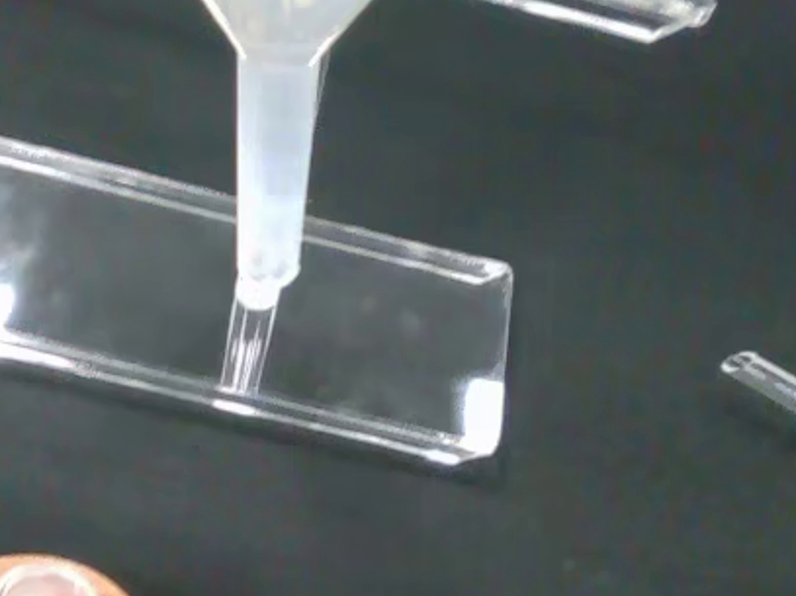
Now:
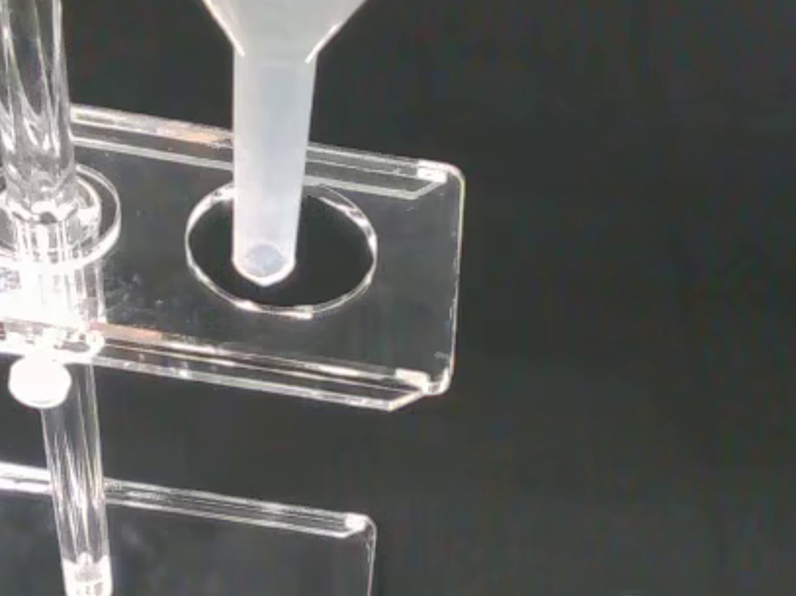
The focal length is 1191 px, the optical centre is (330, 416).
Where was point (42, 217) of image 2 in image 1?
out of view
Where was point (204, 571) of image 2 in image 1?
[356, 295]
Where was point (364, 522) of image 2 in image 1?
[502, 270]
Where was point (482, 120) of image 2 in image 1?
out of view
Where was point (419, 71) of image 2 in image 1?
out of view
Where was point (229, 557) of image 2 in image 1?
[378, 286]
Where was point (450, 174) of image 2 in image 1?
out of view
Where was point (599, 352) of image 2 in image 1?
[713, 152]
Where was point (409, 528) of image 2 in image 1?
[540, 281]
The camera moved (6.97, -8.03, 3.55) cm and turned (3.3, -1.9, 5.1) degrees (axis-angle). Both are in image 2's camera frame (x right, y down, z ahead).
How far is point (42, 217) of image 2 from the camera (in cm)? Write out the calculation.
In image 1: out of view, so can't triangulate
Estimated depth ~ 27.7 cm
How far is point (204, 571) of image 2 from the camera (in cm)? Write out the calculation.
In image 1: (356, 295)
Lens distortion: small
Corrected for the turn = (356, 295) rotated by (-3.3, 1.9, -5.1) degrees = (388, 360)
Disparity in y = 360 - 571 = -211 px
Pixels from centre = 360 - 416 = -56 px
Depth = (focal length * move down - pixels from centre * move ahead) / disparity = (1191 * (-8.03) - (-56) * 3.55) / (-211) = (-9563.73 - (-198.8)) / (-211) = -9364.93 / (-211) = 44.4 cm
